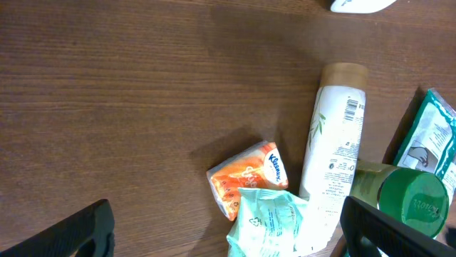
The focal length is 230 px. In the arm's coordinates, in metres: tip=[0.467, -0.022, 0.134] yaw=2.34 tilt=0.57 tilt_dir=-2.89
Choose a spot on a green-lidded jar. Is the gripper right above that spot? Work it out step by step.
Green-lidded jar: pixel (404, 191)
Where the gripper would land: (184, 166)
Offset right in the image ≈ 0.197 m
Offset up in the image ≈ -0.021 m
Image right, in the arm's axes = (cos(yaw), sin(yaw)) = (cos(2.34), sin(2.34)) = (-0.696, 0.718)
Image up, in the arm's axes = (-sin(yaw), cos(yaw)) = (-0.718, -0.696)
Move = offset right × image right + offset up × image up = 0.197 × (-0.696, 0.718) + (-0.021) × (-0.718, -0.696) = (-0.122, 0.156) m
Goal = tip + move = (0.467, -0.022) + (-0.122, 0.156) = (0.345, 0.134) m
Distance to move = √((-0.122)² + 0.156²) = 0.198 m
Lined up (within 0.02 m)? 0.198 ≥ 0.02, so no
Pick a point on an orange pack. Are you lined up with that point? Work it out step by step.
Orange pack: pixel (252, 170)
Where the gripper would land: (184, 166)
Offset right in the image ≈ 0.062 m
Offset up in the image ≈ -0.002 m
Image right, in the arm's axes = (cos(yaw), sin(yaw)) = (cos(2.34), sin(2.34)) = (-0.696, 0.718)
Image up, in the arm's axes = (-sin(yaw), cos(yaw)) = (-0.718, -0.696)
Move = offset right × image right + offset up × image up = 0.062 × (-0.696, 0.718) + (-0.002) × (-0.718, -0.696) = (-0.042, 0.046) m
Goal = tip + move = (0.467, -0.022) + (-0.042, 0.046) = (0.425, 0.024) m
Distance to move = √((-0.042)² + 0.046²) = 0.062 m
Lined up (within 0.02 m)? 0.062 ≥ 0.02, so no
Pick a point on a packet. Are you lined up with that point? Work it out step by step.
Packet: pixel (261, 236)
Where the gripper would land: (184, 166)
Offset right in the image ≈ 0.067 m
Offset up in the image ≈ -0.062 m
Image right, in the arm's axes = (cos(yaw), sin(yaw)) = (cos(2.34), sin(2.34)) = (-0.696, 0.718)
Image up, in the arm's axes = (-sin(yaw), cos(yaw)) = (-0.718, -0.696)
Move = offset right × image right + offset up × image up = 0.067 × (-0.696, 0.718) + (-0.062) × (-0.718, -0.696) = (-0.002, 0.091) m
Goal = tip + move = (0.467, -0.022) + (-0.002, 0.091) = (0.465, 0.069) m
Distance to move = √((-0.002)² + 0.091²) = 0.091 m
Lined up (within 0.02 m)? 0.091 ≥ 0.02, so no
